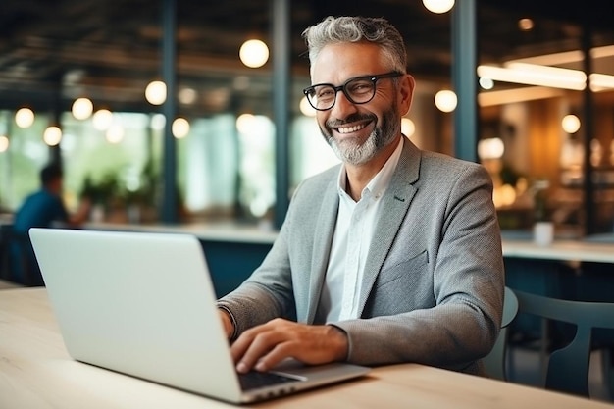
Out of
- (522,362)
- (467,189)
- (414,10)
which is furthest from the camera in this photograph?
(414,10)

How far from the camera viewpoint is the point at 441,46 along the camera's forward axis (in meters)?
8.66

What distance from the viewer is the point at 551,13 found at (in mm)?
5820

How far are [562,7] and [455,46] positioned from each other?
5.71 ft

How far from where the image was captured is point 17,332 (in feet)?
5.84

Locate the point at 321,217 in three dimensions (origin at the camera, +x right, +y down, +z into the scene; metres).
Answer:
(0.04, 0.03, 1.98)

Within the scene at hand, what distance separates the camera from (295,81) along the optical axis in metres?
6.27

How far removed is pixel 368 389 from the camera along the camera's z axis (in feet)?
3.98

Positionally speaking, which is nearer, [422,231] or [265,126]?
[422,231]

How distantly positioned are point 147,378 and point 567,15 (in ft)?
17.1

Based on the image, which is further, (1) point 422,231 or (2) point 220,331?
(1) point 422,231

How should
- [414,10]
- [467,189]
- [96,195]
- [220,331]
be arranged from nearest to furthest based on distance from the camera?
[220,331] → [467,189] → [414,10] → [96,195]

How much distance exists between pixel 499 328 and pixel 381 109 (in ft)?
1.98

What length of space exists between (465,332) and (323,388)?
38 cm

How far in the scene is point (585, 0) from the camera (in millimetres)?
5449

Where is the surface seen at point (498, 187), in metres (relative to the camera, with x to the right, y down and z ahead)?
(1.42, -0.12, 5.76)

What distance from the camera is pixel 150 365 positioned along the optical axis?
1.26 m

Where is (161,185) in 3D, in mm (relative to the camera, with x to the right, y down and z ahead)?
(-1263, -162, 6762)

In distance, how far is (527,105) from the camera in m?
7.27

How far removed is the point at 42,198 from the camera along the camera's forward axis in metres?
6.09

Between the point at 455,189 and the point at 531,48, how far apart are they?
4951 millimetres

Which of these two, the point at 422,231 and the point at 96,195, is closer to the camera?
the point at 422,231

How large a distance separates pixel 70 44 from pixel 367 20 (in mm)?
7651
